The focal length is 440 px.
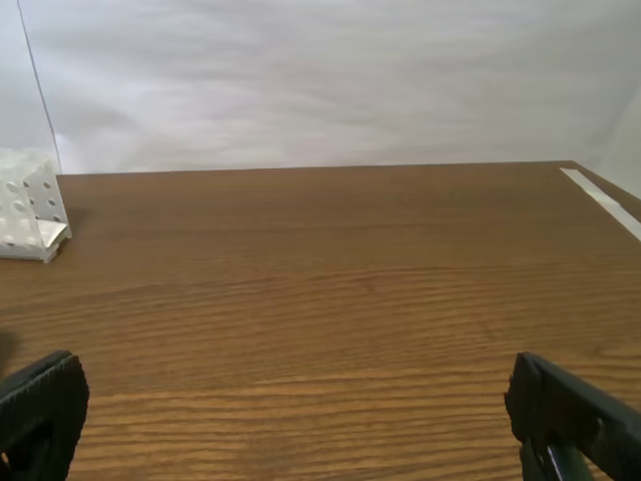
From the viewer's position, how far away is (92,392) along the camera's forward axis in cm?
9.3

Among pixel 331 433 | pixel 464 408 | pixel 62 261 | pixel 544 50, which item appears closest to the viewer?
pixel 331 433

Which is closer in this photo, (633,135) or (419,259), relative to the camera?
(419,259)

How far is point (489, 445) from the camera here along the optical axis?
28.0cm

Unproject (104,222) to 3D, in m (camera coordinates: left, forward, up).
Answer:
(0.242, 0.475, 0.020)

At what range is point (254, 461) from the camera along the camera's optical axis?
0.26 metres

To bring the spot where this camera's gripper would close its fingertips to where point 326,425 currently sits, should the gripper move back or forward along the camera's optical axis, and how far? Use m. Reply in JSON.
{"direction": "forward", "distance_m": 0.185}

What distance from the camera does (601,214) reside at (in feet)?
1.89

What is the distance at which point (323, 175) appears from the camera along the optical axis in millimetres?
620

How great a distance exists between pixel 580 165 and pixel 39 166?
2.493ft

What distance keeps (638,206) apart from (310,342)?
0.52 m

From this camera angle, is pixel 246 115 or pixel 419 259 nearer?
pixel 419 259

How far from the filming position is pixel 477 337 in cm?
36.4

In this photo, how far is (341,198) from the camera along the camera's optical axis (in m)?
0.56

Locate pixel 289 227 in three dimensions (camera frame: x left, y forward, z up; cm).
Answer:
(3.6, 49.3, 1.4)

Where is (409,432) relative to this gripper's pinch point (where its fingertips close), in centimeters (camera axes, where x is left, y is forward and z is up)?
(-6.2, 18.6, -9.4)

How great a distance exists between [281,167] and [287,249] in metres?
0.21

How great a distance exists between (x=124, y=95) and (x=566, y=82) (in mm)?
616

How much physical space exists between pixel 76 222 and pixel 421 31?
1.582ft

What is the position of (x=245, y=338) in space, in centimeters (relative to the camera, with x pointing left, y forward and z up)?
(6.0, 34.3, -7.8)

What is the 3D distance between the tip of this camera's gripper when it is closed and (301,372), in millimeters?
231

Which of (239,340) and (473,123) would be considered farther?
(473,123)

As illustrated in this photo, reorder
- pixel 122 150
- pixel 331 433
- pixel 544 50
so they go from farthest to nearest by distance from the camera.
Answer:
pixel 544 50, pixel 122 150, pixel 331 433

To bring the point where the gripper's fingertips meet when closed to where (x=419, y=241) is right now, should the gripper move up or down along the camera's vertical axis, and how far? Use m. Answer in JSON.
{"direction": "up", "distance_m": 0.029}

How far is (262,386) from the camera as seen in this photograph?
304 millimetres

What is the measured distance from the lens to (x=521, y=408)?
0.09m

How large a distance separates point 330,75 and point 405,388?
41.8cm
